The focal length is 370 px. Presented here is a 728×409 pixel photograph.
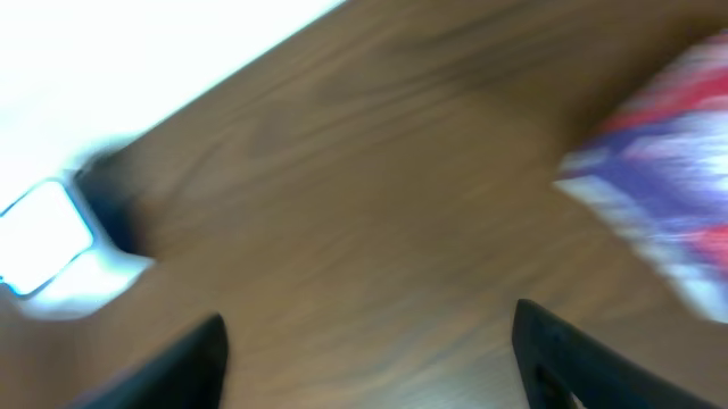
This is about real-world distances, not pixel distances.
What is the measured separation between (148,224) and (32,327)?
207 mm

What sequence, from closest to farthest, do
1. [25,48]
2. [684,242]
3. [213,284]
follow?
[684,242] < [25,48] < [213,284]

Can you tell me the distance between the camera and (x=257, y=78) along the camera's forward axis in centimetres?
37.7

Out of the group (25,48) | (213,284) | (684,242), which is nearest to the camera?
(684,242)

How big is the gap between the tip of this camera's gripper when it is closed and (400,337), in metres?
0.22

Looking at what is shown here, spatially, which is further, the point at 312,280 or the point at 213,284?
the point at 213,284

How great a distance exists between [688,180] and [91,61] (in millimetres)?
438

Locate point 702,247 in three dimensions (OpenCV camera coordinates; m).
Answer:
(0.191, 0.025, 0.204)

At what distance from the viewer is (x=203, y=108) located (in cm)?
39.4

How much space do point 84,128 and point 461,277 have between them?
0.40m

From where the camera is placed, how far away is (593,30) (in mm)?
281

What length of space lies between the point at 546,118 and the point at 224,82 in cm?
31.3

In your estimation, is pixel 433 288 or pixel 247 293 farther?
pixel 247 293

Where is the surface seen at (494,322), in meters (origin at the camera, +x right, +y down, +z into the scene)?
(0.101, 0.090, 0.277)

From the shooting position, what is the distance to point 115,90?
348mm

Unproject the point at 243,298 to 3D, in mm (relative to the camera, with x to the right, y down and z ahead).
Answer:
(-111, 90, 349)

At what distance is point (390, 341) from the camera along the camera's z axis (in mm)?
300

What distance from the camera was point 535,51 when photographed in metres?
0.29

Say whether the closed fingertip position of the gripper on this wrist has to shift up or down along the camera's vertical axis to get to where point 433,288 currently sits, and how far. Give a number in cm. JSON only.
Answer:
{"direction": "down", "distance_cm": 3.3}

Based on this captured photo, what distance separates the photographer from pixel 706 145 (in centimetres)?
19.7

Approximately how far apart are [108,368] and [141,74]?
30.9cm

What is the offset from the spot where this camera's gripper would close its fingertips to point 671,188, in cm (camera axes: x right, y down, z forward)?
(17.6, -4.3, 11.1)

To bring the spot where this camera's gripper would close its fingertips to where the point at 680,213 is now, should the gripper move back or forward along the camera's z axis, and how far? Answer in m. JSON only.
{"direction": "forward", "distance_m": 0.111}

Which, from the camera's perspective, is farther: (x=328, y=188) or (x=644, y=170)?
(x=328, y=188)

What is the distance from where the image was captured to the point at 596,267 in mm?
260

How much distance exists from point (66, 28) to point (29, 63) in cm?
4.6

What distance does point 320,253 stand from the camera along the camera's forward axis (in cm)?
33.0
